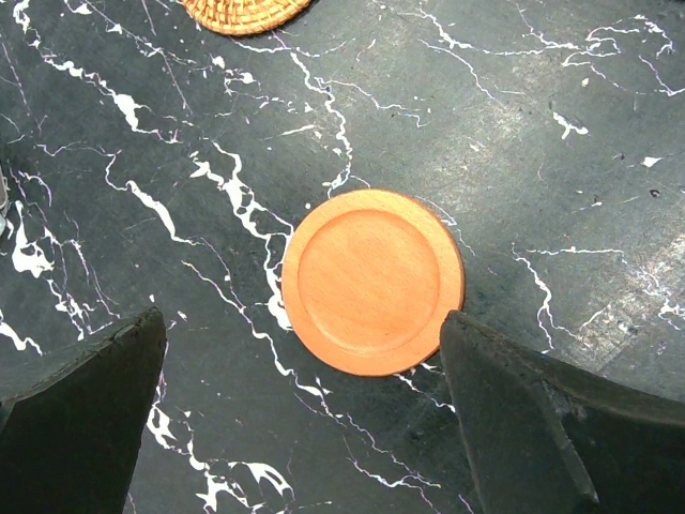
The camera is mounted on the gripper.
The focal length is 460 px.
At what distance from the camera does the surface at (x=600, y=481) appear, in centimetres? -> Maybe 7cm.
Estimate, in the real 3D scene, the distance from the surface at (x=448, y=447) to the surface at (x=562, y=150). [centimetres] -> Around 14cm.
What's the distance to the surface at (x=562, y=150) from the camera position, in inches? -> The depth is 8in.
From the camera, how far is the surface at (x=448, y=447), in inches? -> 9in or so.
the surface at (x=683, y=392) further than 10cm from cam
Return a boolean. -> True
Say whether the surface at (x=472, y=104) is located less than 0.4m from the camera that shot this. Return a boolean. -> True
